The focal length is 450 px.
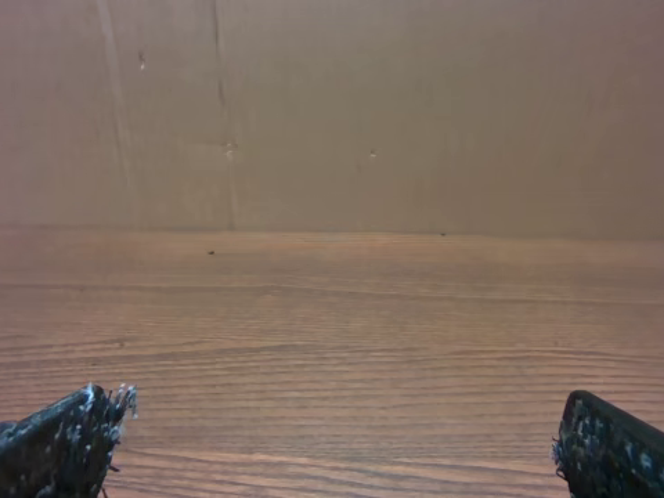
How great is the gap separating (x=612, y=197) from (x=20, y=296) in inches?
28.78

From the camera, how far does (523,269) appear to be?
536 millimetres

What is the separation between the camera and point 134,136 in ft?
1.99

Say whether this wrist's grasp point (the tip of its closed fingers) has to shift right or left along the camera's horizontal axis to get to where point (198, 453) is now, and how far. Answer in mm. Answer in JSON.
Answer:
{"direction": "left", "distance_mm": 93}

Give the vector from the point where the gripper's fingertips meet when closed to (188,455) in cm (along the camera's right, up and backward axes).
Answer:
(-9.9, -10.5, -20.9)

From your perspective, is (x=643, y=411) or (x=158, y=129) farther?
(x=158, y=129)

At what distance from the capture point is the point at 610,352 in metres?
0.39

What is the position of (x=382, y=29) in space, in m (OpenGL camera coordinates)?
(0.061, 0.261, -0.530)

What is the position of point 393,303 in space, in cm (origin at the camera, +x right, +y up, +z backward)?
(6.5, -5.7, -46.9)

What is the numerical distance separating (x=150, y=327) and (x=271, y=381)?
0.488 feet

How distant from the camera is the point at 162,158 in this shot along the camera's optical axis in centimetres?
61.6

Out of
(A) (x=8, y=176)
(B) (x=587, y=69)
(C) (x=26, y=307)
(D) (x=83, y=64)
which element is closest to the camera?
(C) (x=26, y=307)

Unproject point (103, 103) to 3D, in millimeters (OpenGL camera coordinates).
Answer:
(-299, 191, -591)

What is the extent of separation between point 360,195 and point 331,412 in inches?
13.60

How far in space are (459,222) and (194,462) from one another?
0.46 m

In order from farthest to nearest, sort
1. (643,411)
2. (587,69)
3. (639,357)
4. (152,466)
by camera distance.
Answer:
(587,69) > (639,357) > (643,411) > (152,466)

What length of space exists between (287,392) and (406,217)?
0.34 metres

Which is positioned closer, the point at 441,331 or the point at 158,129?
the point at 441,331

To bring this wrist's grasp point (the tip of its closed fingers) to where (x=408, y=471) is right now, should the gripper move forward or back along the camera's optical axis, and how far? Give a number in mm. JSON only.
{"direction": "forward", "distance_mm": 195}

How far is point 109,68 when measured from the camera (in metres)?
0.57

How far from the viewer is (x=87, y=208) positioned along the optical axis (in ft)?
2.15

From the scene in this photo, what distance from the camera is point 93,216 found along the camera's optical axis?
2.161 feet

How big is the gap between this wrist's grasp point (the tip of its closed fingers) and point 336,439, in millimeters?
241

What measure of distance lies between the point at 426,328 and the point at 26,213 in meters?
0.60

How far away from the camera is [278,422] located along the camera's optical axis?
32.9cm

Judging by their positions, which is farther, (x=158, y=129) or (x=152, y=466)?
(x=158, y=129)

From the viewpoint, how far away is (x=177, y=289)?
0.50 meters
